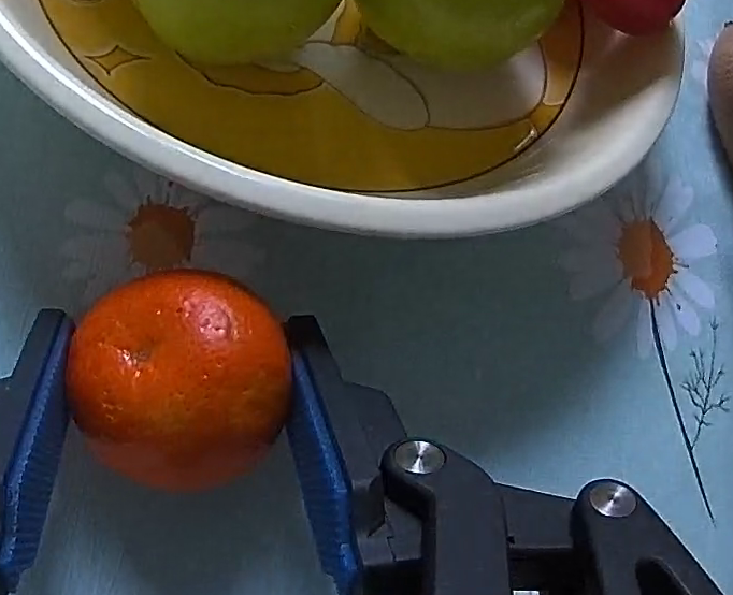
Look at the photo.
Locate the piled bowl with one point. (399, 209)
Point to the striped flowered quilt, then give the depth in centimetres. No striped flowered quilt in view.
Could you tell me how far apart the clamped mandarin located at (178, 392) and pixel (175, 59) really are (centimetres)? 8.2 cm.
